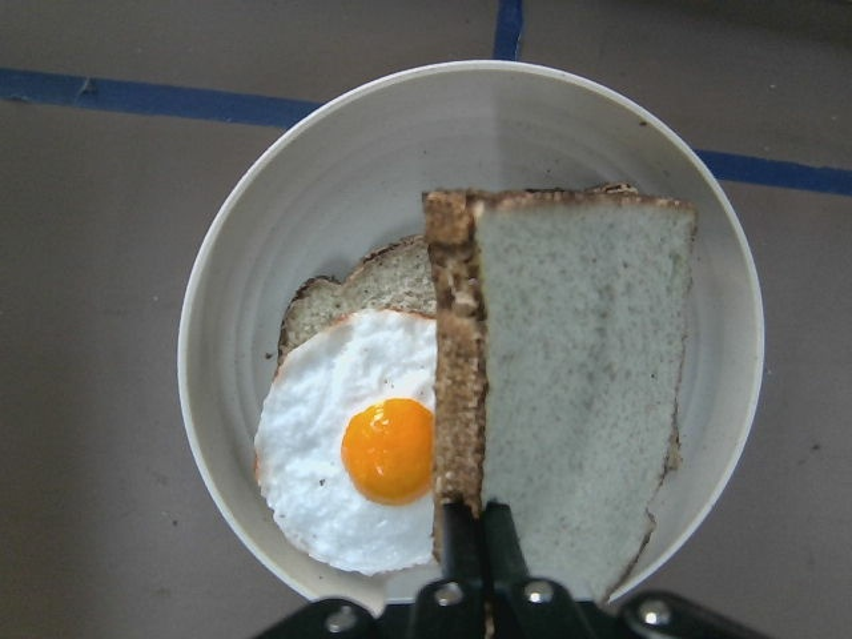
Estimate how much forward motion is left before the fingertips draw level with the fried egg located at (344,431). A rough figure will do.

0.05 metres

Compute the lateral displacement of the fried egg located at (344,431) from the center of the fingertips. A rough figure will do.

left 0.04 metres

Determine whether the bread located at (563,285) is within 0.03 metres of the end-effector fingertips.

no

